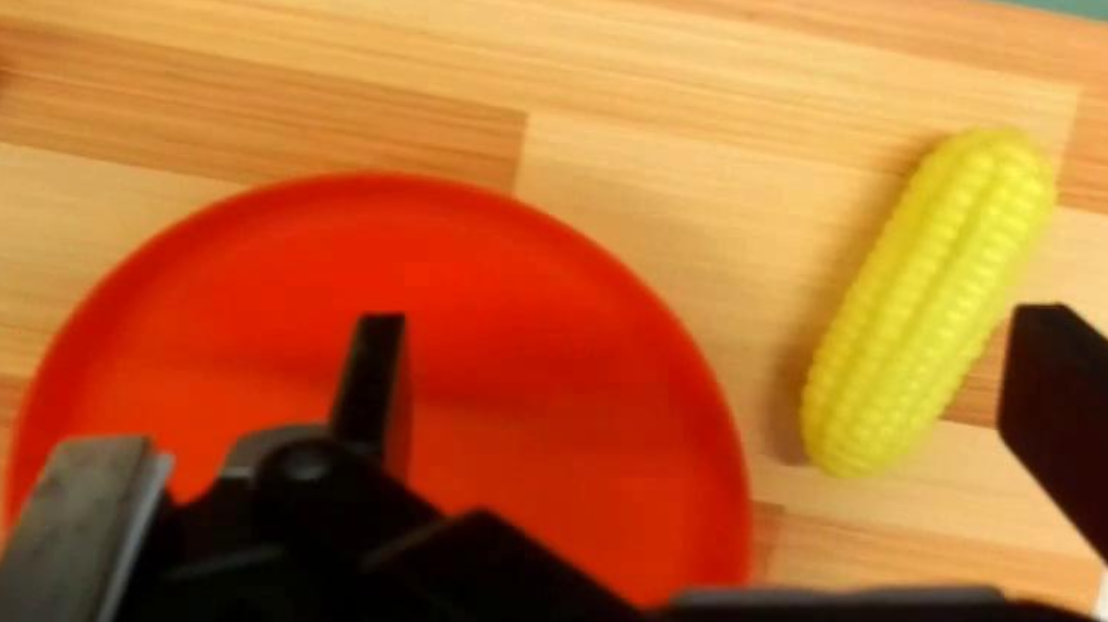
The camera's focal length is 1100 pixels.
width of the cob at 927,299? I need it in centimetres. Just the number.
3.4
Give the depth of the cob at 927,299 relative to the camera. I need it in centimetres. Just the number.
27.0
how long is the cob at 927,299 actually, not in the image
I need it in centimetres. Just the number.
9.7
